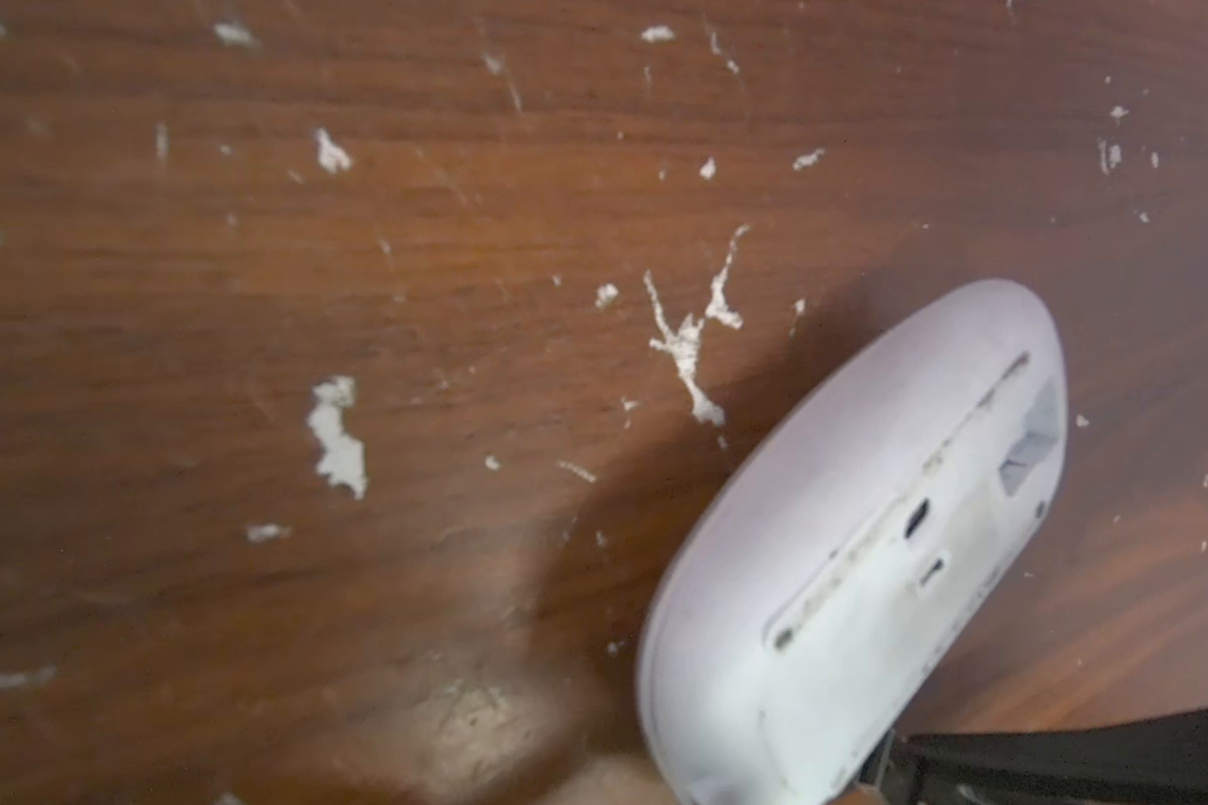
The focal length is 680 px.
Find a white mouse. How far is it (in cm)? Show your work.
Location: (839, 564)
Endpoints: (671, 787), (1038, 299)
Apparent size = √((1038 - 671)² + (787 - 299)²) = 611 px
Real size ≈ 10.4 cm
Distance from the camera = focal length · real size / apparent size = 680 · 10.4 / 611 = 11.6 cm
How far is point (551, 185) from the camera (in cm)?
10.2
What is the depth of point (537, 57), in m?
0.098
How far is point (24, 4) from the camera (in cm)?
7.1
